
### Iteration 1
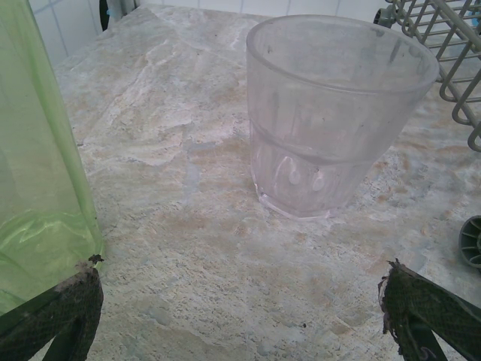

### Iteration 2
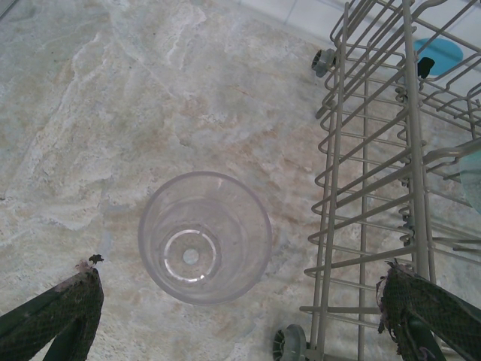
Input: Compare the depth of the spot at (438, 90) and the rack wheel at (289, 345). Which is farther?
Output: the spot at (438, 90)
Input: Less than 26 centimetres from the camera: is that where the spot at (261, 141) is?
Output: no
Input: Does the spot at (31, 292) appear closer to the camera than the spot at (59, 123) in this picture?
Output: yes
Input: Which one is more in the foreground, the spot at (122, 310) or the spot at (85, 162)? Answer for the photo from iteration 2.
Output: the spot at (122, 310)
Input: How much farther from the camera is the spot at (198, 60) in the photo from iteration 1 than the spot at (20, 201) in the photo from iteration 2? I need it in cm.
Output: 7.8 centimetres
